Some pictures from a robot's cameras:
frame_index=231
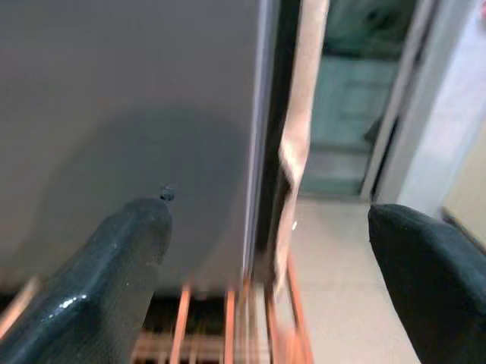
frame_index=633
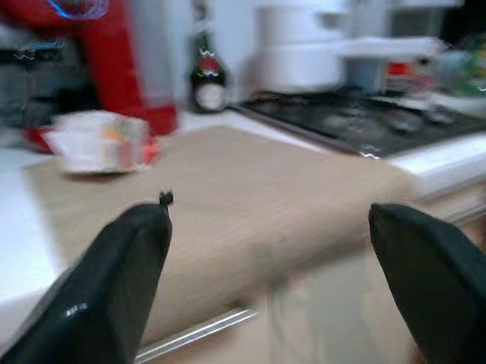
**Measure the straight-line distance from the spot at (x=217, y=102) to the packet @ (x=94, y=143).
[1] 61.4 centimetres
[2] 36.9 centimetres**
2

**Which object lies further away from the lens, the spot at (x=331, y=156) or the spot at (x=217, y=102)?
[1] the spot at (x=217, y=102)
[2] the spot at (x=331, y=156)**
1

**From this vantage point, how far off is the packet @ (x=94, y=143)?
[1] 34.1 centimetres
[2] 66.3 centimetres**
1

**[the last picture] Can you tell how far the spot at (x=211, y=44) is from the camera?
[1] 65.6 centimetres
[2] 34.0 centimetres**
1

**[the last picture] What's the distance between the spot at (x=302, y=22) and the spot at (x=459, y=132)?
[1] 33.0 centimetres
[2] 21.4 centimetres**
1

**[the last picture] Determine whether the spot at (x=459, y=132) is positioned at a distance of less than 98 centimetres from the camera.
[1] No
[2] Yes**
2

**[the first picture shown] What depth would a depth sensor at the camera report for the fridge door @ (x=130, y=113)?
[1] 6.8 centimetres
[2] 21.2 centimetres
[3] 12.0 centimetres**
2

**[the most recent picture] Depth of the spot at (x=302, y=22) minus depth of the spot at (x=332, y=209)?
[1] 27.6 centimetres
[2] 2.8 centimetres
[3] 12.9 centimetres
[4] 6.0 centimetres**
1

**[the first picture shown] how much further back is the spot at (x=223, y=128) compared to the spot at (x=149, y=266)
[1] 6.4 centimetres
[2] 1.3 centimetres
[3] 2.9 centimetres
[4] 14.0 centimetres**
4

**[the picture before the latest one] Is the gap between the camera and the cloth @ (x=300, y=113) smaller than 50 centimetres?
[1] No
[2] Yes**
2

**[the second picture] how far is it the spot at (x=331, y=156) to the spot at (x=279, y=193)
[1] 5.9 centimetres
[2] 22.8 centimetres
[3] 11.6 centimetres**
3

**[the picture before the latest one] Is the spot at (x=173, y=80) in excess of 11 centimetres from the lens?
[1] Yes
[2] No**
1

